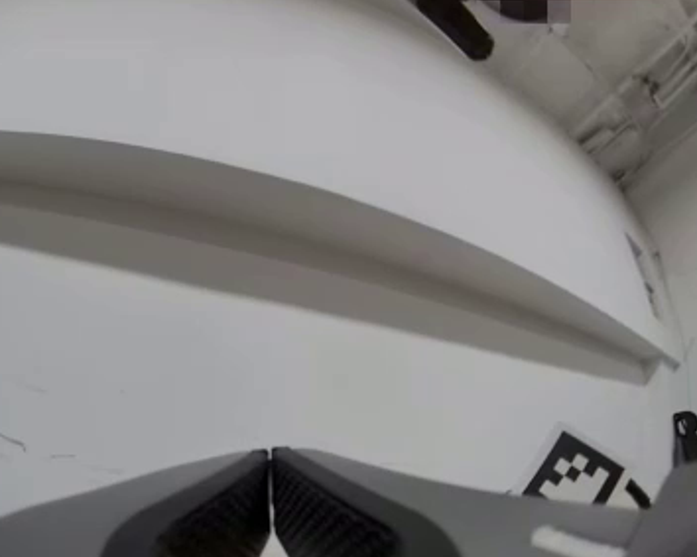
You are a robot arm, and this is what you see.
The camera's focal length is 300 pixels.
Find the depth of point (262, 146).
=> Depth: 48.5 cm.
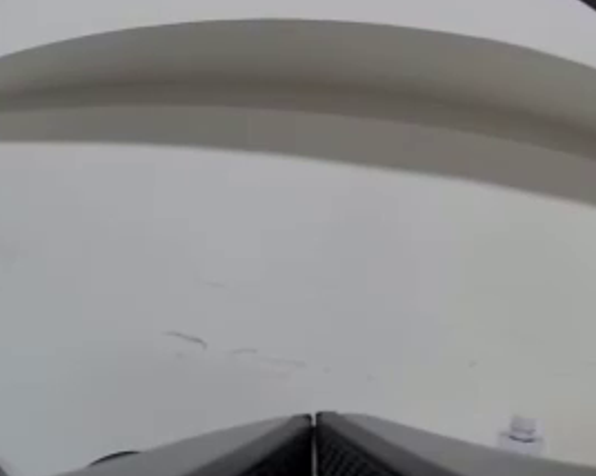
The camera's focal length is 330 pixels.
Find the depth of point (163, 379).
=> Depth: 50.5 cm.
